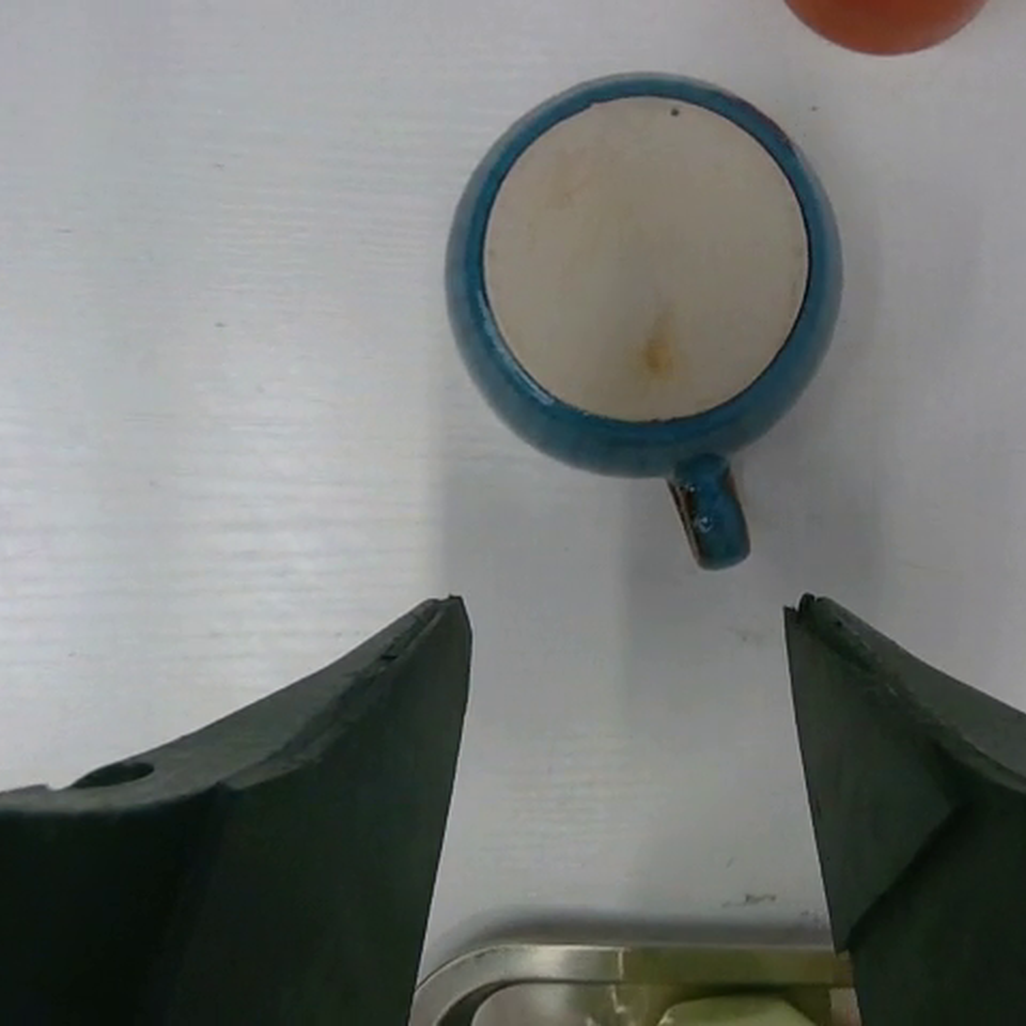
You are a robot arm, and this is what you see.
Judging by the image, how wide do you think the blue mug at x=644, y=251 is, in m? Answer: 0.079 m
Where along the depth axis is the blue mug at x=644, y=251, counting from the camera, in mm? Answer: 160 mm
